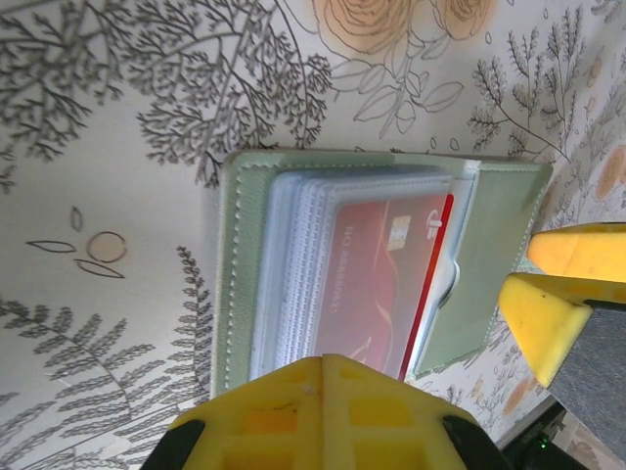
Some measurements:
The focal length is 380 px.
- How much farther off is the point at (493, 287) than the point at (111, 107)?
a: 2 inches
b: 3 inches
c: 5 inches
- c: 5 inches
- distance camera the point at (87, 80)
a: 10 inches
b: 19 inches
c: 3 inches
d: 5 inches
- c: 3 inches
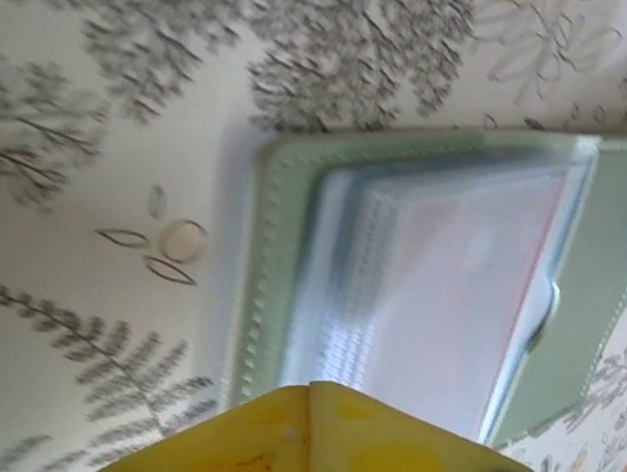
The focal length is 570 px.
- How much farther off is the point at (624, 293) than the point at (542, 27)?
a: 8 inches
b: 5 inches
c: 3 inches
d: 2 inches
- c: 3 inches
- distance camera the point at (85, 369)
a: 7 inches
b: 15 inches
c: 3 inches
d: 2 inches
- c: 3 inches
